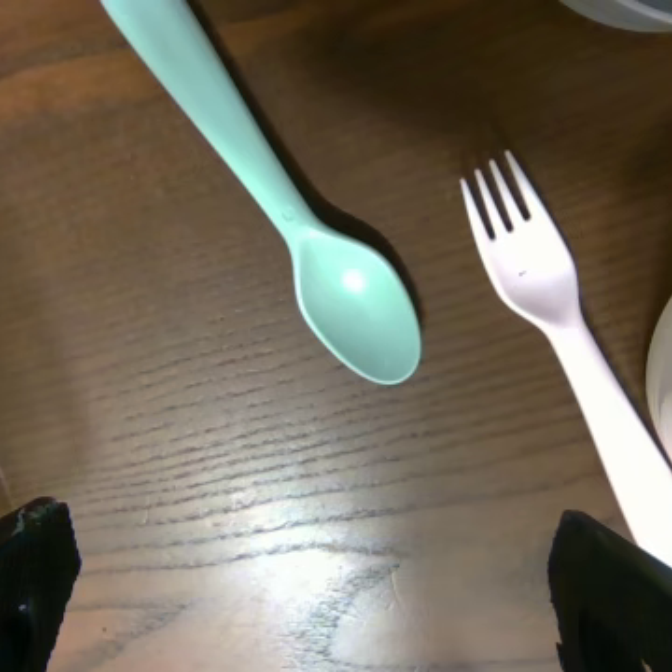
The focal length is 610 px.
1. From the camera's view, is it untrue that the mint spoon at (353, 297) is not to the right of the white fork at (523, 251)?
no
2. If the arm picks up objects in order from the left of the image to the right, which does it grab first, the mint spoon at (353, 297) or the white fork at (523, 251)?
the mint spoon
